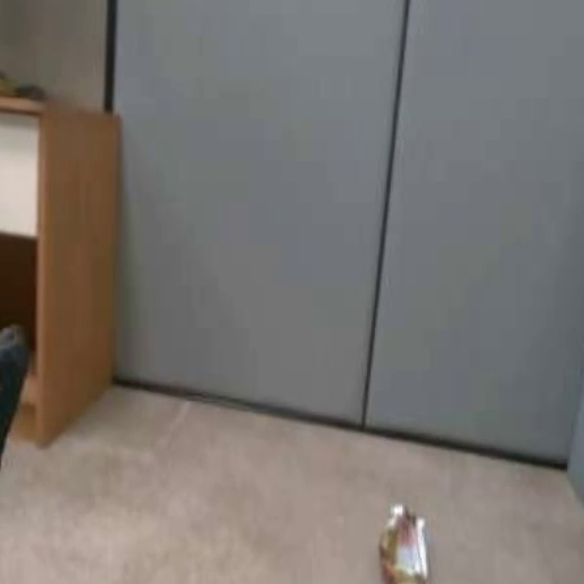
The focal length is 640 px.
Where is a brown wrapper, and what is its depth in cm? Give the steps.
Pixel: (405, 546)
Edges: (382, 569), (429, 565)
Size in the image = √((429 - 382)² + (569 - 565)²) = 47 px
True size ≈ 6.4 cm
Distance = focal length · true size / size in the image = 640 · 6.4 / 47 = 87.1 cm
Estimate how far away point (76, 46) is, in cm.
132.1
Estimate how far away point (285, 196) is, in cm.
130.3
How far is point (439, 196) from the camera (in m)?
1.24
